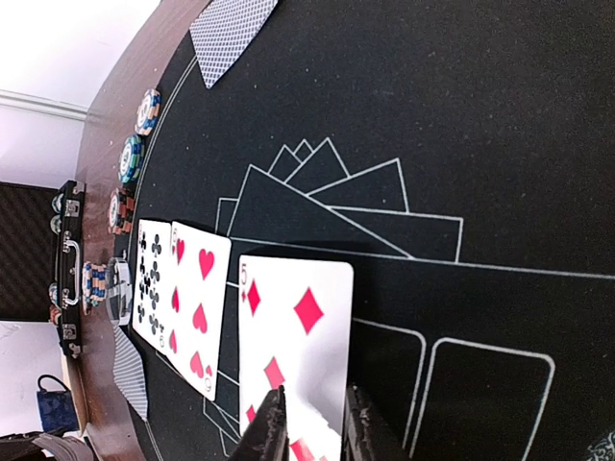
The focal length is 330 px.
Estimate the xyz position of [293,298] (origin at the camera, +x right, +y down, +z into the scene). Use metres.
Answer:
(-0.006, 0.023, 0.104)

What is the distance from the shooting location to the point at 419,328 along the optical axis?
83mm

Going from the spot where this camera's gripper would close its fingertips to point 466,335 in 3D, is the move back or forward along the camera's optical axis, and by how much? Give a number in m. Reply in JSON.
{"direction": "back", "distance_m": 0.018}

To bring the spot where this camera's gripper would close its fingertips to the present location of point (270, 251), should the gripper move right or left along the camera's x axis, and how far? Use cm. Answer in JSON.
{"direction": "left", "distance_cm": 1.8}

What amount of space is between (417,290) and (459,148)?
1.57 inches

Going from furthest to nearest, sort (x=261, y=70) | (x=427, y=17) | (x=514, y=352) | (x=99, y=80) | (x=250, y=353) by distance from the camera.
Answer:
(x=99, y=80), (x=261, y=70), (x=250, y=353), (x=427, y=17), (x=514, y=352)

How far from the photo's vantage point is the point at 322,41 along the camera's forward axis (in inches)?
4.54

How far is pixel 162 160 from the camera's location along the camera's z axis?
0.205 metres

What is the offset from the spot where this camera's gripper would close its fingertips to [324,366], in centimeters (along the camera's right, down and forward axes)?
(0.2, -1.2, 0.2)

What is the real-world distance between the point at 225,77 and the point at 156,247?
0.114 meters

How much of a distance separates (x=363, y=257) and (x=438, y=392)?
0.045m

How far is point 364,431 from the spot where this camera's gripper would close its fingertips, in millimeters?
27

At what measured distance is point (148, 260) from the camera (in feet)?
0.671

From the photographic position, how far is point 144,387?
206 mm

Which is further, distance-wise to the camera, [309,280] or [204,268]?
[204,268]

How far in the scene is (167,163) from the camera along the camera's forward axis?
0.197 m

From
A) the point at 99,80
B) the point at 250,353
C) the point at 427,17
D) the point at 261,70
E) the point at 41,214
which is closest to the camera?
the point at 427,17

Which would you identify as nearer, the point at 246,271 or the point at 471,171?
the point at 471,171

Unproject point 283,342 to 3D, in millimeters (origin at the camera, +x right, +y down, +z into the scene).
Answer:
(-10, 39, 107)

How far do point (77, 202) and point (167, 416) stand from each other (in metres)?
0.421

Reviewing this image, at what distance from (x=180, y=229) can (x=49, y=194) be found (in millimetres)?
622

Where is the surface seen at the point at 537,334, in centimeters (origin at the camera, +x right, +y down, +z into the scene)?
(5.3, 2.5, 6.2)

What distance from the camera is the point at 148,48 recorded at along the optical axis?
0.295 meters

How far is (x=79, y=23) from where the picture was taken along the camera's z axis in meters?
0.320

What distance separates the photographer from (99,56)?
414 mm

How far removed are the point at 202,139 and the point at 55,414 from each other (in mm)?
613

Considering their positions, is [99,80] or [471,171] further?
[99,80]
